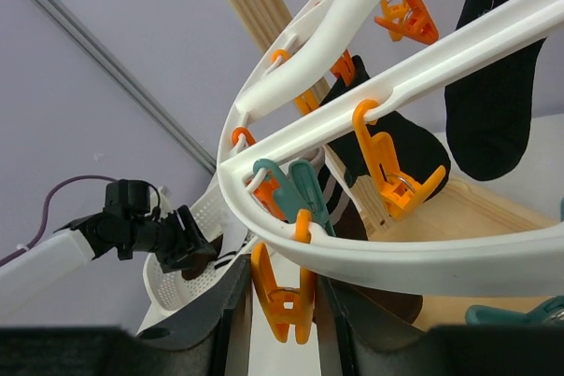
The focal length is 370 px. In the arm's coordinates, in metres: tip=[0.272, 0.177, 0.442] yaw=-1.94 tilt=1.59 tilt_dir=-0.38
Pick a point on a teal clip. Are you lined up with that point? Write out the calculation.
Teal clip: pixel (302, 174)
Spot straight below the gripper: (284, 265)
Gap right in the image ~ 0.015 m
Gap up in the image ~ 0.039 m
Image right, in the arm's axes = (cos(yaw), sin(yaw)) = (cos(-1.94), sin(-1.94)) = (-0.361, -0.933)
Image up, in the arm's axes = (-sin(yaw), cos(yaw)) = (0.933, -0.361)
Move = gap right * image right + gap up * image up = 0.015 * (-0.361, -0.933) + 0.039 * (0.933, -0.361) = (0.031, -0.028) m
New position = tip + move = (0.272, 0.177) + (0.031, -0.028) = (0.303, 0.149) m
Length of the move = sqrt(0.031**2 + (-0.028)**2) = 0.042 m
Lined up (within 0.02 m)? 0.042 >= 0.02, so no
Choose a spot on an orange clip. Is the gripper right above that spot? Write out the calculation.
Orange clip: pixel (403, 194)
Spot straight below the gripper: (284, 265)
Gap right in the image ~ 0.051 m
Gap up in the image ~ 0.036 m
Image right, in the arm's axes = (cos(yaw), sin(yaw)) = (cos(-1.94), sin(-1.94)) = (-0.361, -0.933)
Image up, in the arm's axes = (-sin(yaw), cos(yaw)) = (0.933, -0.361)
Move = gap right * image right + gap up * image up = 0.051 * (-0.361, -0.933) + 0.036 * (0.933, -0.361) = (0.015, -0.061) m
New position = tip + move = (0.272, 0.177) + (0.015, -0.061) = (0.287, 0.116) m
Length of the move = sqrt(0.015**2 + (-0.061)**2) = 0.063 m
Lined up (within 0.02 m)? 0.063 >= 0.02, so no
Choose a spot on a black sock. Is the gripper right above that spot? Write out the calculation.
Black sock: pixel (488, 102)
Spot straight below the gripper: (284, 265)
Gap right in the image ~ 0.105 m
Gap up in the image ~ 0.089 m
Image right, in the arm's axes = (cos(yaw), sin(yaw)) = (cos(-1.94), sin(-1.94)) = (-0.361, -0.933)
Image up, in the arm's axes = (-sin(yaw), cos(yaw)) = (0.933, -0.361)
Move = gap right * image right + gap up * image up = 0.105 * (-0.361, -0.933) + 0.089 * (0.933, -0.361) = (0.045, -0.130) m
New position = tip + move = (0.272, 0.177) + (0.045, -0.130) = (0.317, 0.047) m
Length of the move = sqrt(0.045**2 + (-0.130)**2) = 0.138 m
Lined up (within 0.02 m)? 0.138 >= 0.02, so no
